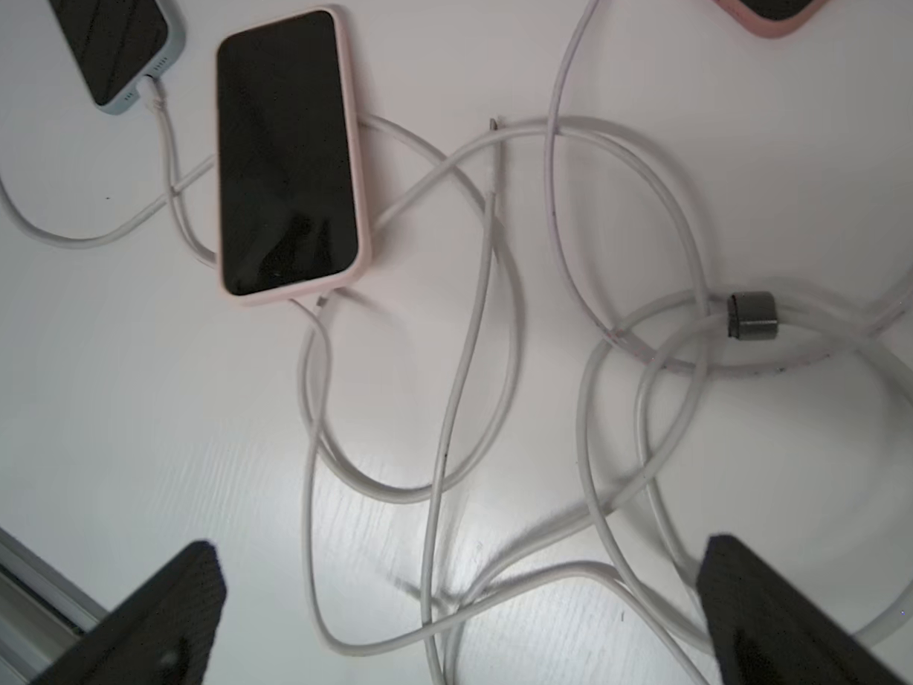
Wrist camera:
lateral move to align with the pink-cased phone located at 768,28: 13 centimetres to the right.
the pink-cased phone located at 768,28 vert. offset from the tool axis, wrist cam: 8 centimetres up.
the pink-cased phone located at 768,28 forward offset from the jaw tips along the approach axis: 18 centimetres.
